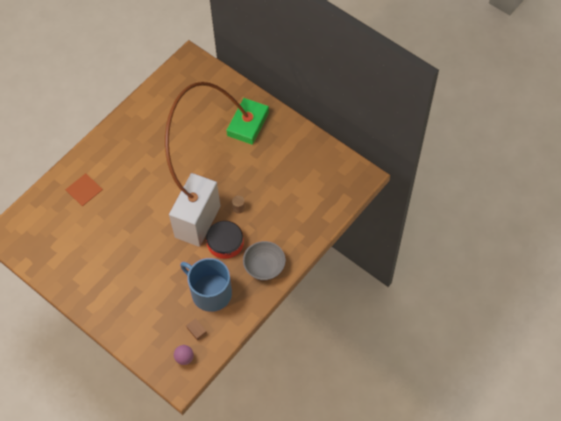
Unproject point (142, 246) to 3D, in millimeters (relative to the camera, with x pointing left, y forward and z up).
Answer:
(318, 2183, -84)

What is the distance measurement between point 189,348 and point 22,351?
1.122 meters

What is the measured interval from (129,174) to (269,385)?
0.938 m

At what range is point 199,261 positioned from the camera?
6.782 feet

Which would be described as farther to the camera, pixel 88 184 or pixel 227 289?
pixel 88 184

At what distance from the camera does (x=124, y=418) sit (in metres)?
2.853

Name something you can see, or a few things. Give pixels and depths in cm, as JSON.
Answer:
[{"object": "bowl", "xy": [264, 260], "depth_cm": 215.8}, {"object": "tile", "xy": [83, 189], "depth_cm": 225.2}]

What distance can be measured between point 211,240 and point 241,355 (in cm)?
88.0

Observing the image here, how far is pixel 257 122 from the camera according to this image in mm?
2301

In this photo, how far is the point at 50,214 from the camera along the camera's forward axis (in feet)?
7.303

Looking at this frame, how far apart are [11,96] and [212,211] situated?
153.1cm

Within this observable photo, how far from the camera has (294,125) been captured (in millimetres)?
2331

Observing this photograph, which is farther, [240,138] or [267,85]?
[267,85]

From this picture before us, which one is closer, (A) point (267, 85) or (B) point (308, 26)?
(B) point (308, 26)

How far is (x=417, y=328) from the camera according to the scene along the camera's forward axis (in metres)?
2.974

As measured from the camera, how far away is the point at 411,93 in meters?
2.137

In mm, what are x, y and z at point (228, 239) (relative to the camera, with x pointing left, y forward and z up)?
(118, 2149, -67)

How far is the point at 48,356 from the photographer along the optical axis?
294.9 centimetres
